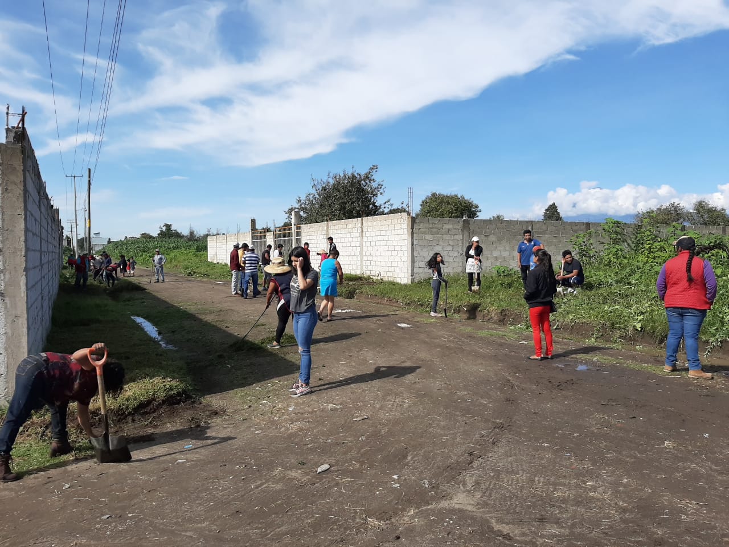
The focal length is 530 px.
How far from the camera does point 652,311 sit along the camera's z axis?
10.5 metres

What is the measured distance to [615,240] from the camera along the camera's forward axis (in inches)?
710

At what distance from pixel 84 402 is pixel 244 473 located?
165 centimetres

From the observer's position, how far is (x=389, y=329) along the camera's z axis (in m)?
11.1

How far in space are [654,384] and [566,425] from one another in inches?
92.4

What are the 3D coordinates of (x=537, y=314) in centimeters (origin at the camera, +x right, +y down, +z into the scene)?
(271, 64, 829)

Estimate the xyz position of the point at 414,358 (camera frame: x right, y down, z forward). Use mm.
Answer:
(809, 1367, 8508)

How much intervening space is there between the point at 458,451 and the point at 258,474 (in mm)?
1763

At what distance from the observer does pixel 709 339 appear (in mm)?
8898

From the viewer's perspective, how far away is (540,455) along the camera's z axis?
4641mm

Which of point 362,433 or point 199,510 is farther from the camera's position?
point 362,433

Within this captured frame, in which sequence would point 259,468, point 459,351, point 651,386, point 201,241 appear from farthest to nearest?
point 201,241
point 459,351
point 651,386
point 259,468

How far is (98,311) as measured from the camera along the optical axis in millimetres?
13906

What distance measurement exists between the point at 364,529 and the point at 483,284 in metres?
13.5

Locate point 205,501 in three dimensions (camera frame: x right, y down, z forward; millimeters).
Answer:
(-1176, 1681, 3914)

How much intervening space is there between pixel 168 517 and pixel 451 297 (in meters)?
11.6

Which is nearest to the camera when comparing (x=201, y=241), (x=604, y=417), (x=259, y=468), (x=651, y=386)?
(x=259, y=468)

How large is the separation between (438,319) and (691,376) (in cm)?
610

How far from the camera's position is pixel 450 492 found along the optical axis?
395 cm

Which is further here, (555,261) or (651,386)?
(555,261)

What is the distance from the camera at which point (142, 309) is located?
51.3 ft

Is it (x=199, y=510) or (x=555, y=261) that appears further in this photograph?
(x=555, y=261)

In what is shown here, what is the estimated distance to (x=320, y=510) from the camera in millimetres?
3719
